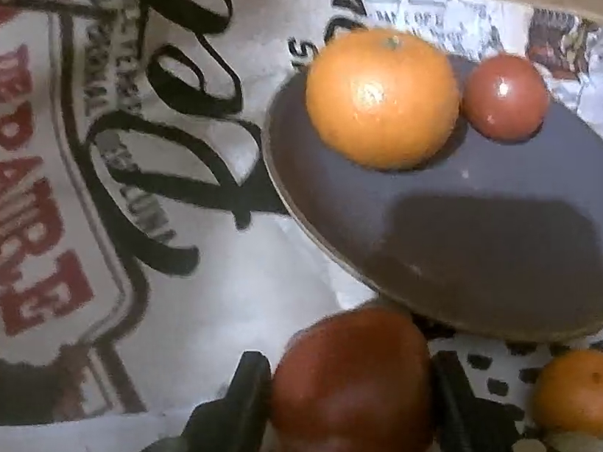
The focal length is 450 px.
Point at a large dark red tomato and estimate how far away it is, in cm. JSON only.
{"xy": [349, 396], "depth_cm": 9.2}
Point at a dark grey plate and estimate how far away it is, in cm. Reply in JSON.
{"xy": [529, 240], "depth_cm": 19.3}
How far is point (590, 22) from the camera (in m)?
0.382
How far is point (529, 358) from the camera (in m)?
0.162
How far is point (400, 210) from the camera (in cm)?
18.8
